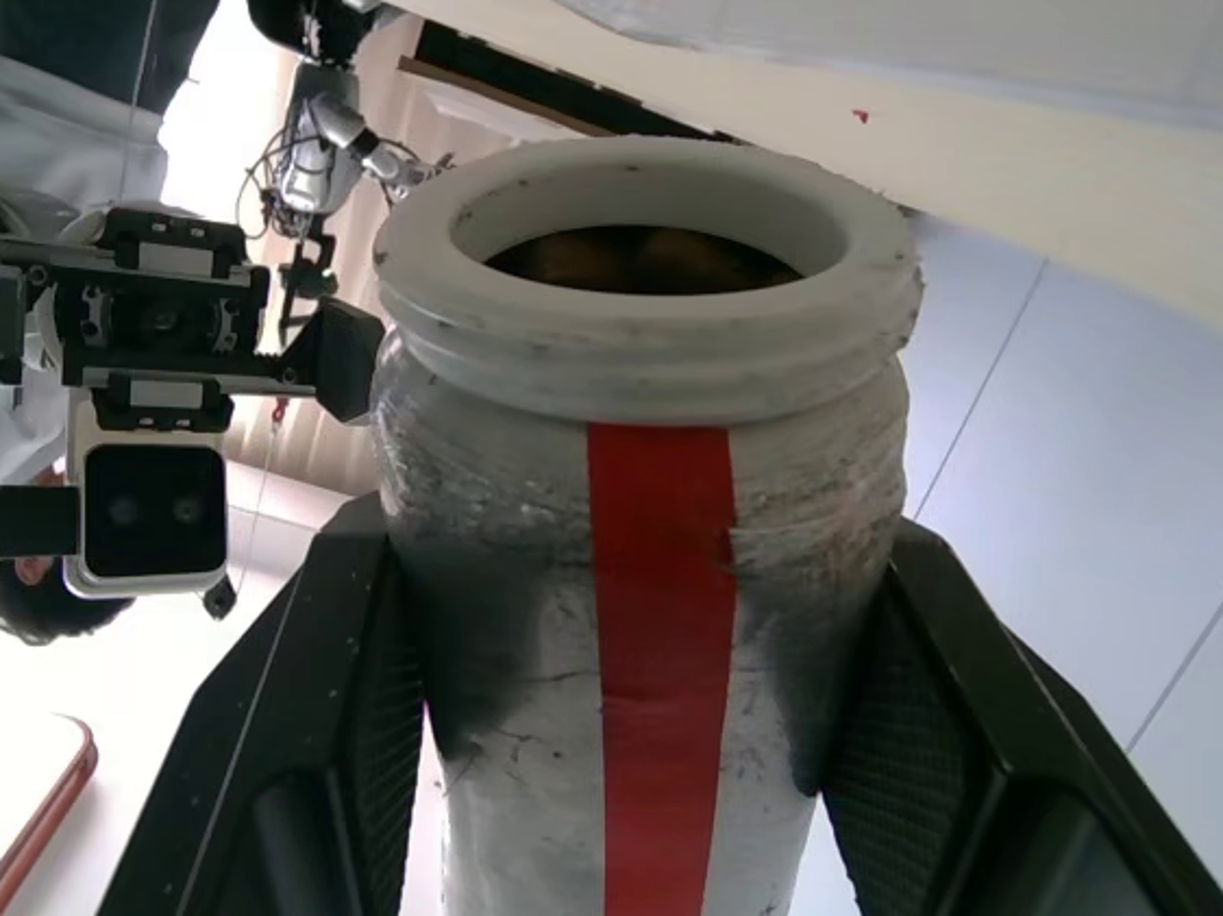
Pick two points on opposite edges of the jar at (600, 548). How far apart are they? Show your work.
Physical size: about 4.1 cm
Endpoints: (394, 548), (888, 548)
Size in the image = 888 - 394 = 494 px
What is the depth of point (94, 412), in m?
0.23
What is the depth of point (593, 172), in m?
0.07
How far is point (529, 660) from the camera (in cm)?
6.8
